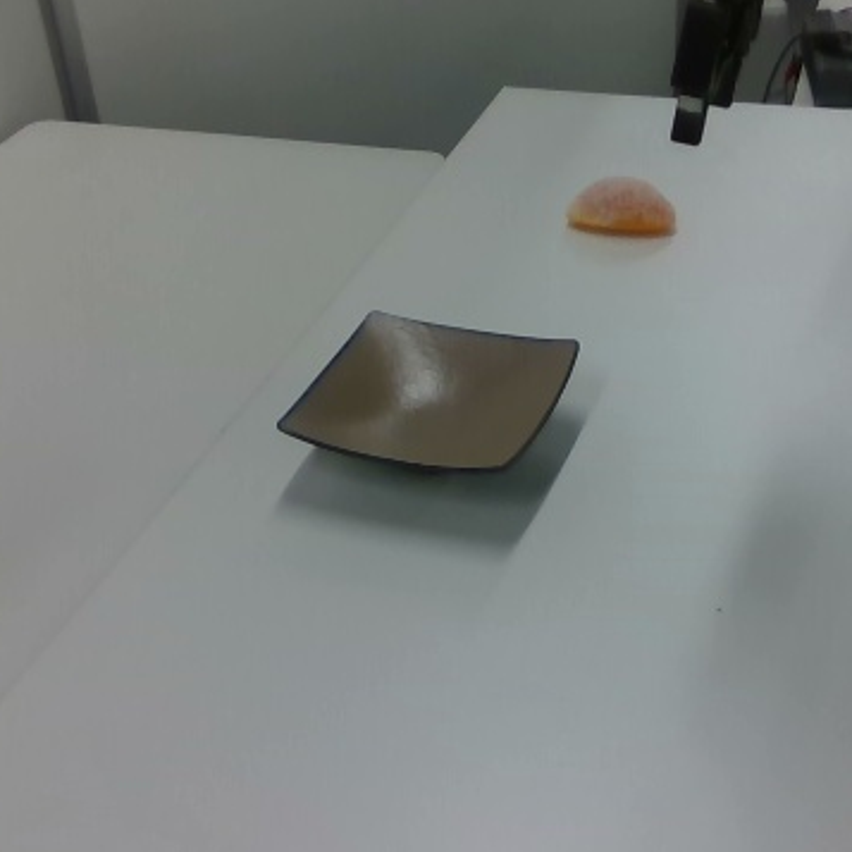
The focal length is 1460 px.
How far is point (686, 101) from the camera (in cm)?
101.7
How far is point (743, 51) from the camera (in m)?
1.082
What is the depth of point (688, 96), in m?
1.014
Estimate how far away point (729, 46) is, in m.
1.006
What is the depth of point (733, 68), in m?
1.092
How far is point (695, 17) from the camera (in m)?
0.974
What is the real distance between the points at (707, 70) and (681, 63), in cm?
1.9
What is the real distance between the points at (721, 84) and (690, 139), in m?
0.099
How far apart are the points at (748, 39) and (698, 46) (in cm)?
10.5
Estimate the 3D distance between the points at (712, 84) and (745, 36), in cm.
8.5
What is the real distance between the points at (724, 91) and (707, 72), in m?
0.127
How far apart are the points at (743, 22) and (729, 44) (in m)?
0.018
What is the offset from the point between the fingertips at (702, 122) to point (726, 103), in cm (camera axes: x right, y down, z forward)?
2.4, -2.2, 3.0
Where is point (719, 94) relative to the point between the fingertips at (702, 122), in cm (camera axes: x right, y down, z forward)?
1.8, -2.9, 2.9
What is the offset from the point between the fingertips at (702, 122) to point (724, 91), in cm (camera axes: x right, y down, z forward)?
2.1, -3.0, 2.7
